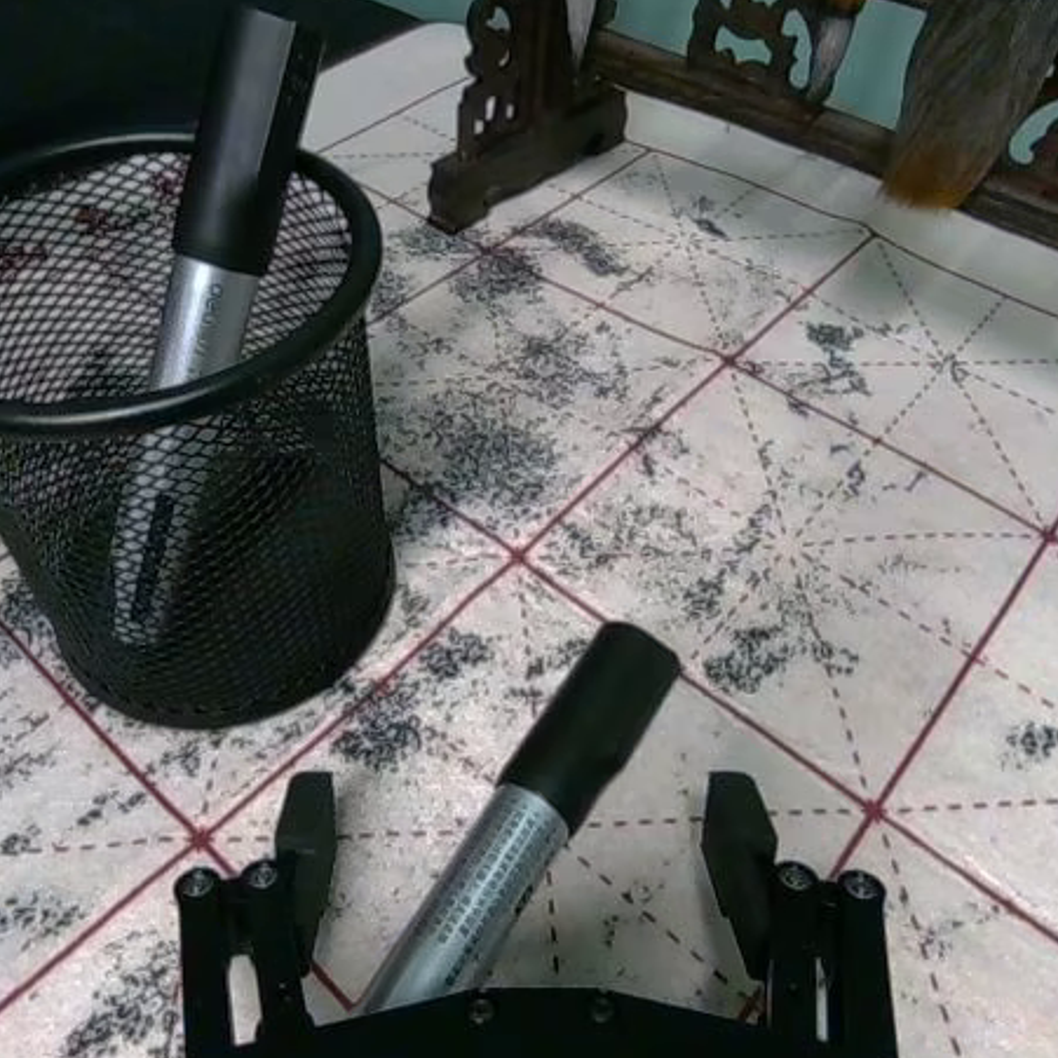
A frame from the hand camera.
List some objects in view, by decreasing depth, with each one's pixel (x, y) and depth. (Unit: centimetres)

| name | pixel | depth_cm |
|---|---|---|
| black and silver marker | [597, 719] | 19.1 |
| black and silver marker | [266, 69] | 16.1 |

